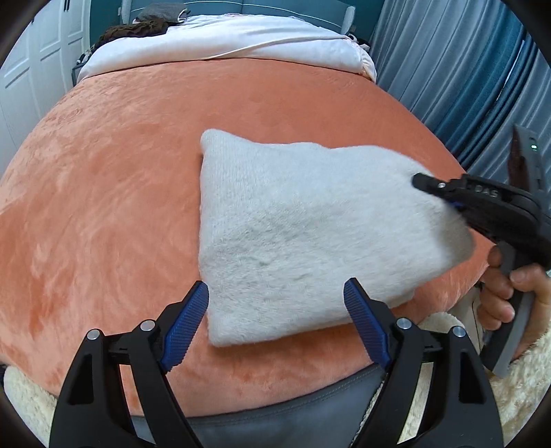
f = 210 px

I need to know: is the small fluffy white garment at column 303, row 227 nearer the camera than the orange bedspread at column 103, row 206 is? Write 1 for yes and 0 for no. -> 1
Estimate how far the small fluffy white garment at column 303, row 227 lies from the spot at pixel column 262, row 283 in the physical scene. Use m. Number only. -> 0.061
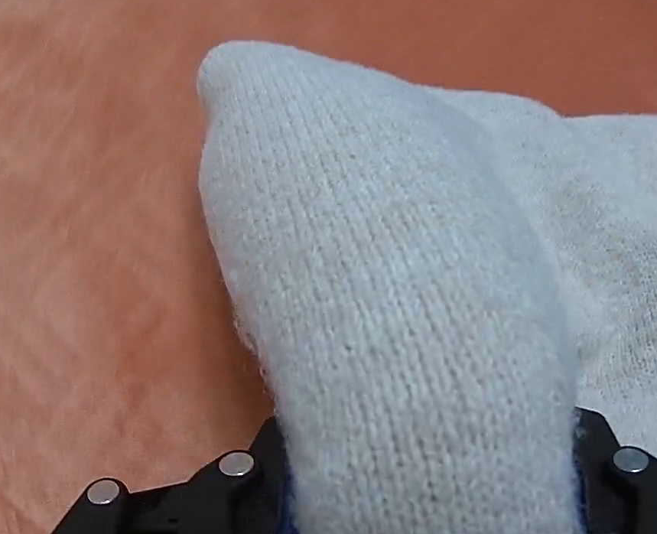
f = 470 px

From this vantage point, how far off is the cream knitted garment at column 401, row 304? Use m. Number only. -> 0.087
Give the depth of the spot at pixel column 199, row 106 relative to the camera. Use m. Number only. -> 0.312
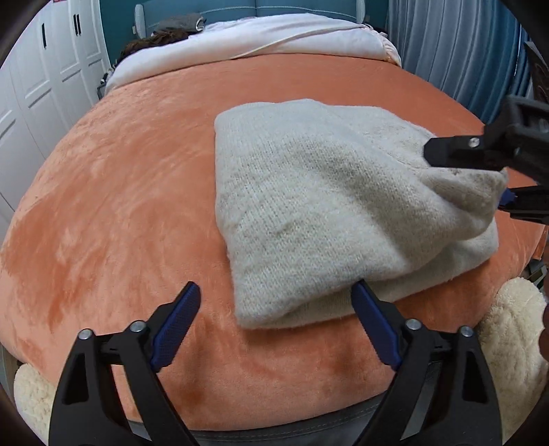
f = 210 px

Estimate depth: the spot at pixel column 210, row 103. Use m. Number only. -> 0.346
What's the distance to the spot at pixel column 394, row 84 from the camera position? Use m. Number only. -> 0.523
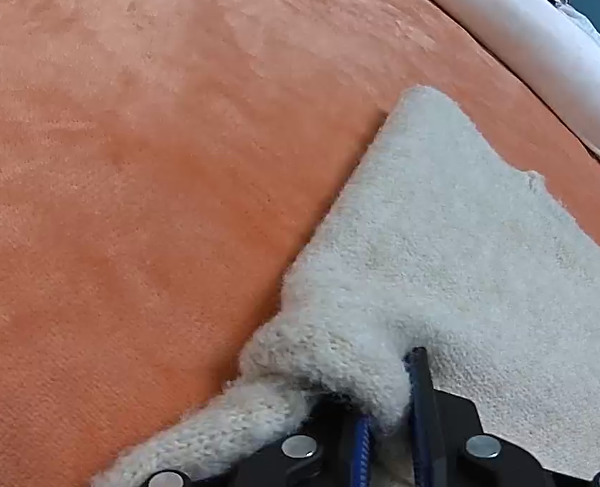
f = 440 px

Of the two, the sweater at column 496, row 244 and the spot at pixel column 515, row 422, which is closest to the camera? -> spot at pixel column 515, row 422
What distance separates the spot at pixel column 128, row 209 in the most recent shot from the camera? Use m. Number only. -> 0.110
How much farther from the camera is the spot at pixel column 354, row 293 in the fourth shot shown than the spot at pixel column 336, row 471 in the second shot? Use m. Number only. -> 0.028
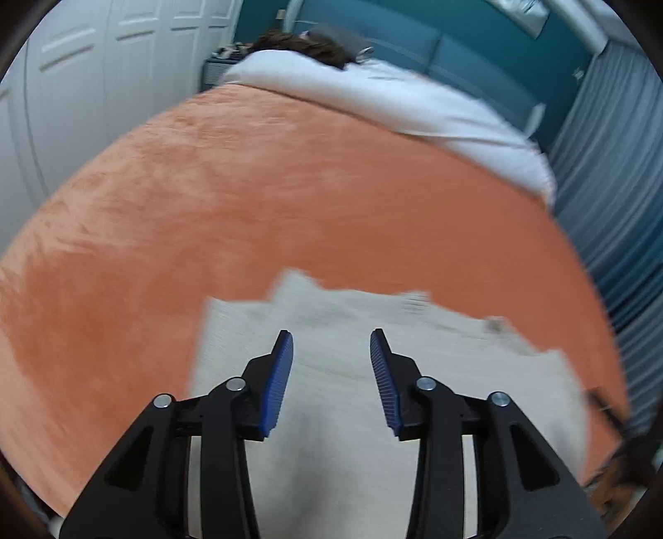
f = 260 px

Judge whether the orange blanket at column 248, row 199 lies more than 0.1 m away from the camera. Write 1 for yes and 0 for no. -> 1
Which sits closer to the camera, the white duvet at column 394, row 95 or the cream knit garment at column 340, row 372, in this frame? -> cream knit garment
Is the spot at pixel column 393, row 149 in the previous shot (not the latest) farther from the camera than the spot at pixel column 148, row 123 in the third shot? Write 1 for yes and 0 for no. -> 0
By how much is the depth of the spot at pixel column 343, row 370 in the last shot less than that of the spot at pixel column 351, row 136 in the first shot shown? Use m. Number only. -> 0.279
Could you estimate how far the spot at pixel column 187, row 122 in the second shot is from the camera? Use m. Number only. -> 0.304
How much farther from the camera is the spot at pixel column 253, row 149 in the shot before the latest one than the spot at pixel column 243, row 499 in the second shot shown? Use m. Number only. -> 0.072
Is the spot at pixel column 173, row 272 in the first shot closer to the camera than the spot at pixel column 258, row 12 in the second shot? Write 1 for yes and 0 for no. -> 1
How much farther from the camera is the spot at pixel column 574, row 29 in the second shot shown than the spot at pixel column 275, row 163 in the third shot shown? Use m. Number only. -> 0.364
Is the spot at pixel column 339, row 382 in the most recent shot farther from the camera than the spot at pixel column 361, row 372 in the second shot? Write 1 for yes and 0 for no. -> 1
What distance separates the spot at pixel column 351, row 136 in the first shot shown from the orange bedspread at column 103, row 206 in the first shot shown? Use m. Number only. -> 0.518
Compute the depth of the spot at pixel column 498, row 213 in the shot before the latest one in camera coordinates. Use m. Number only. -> 0.172
